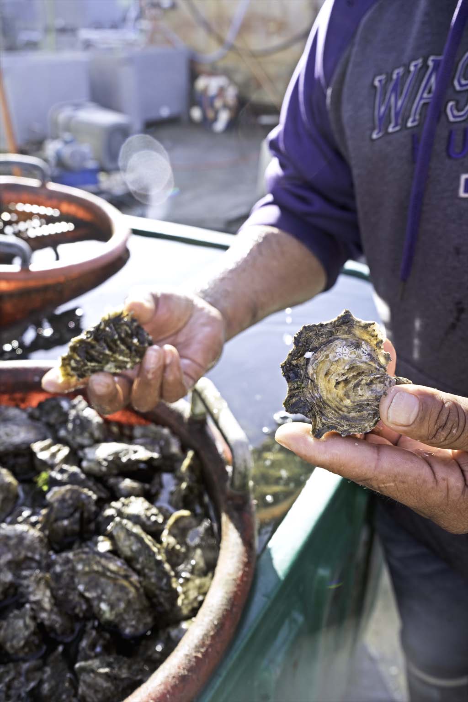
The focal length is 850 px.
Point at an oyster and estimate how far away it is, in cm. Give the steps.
Pixel: (339, 375)
Endpoints: (332, 430), (346, 310)
Apparent span = sqrt((346 - 332)^2 + (430 - 310)^2) = 121 px
Real span ≈ 7.5 cm
Depth = focal length * real span / apparent span = 850 * 7.5 / 121 = 52.7 cm
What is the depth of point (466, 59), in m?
0.595
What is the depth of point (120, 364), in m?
0.632
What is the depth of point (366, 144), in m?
0.663
